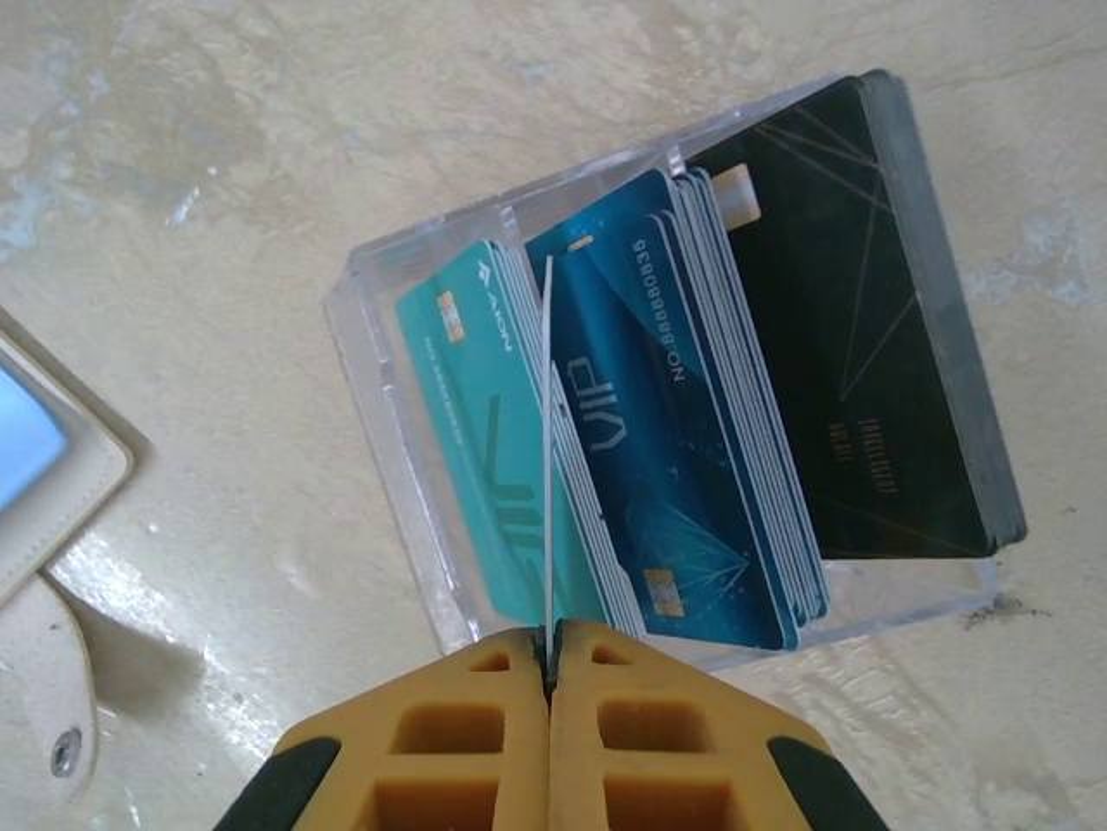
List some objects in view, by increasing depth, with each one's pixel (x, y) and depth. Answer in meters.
- black card: [851, 281], 0.120 m
- blue card: [627, 354], 0.135 m
- teal card: [462, 334], 0.150 m
- clear plastic tray: [867, 596], 0.193 m

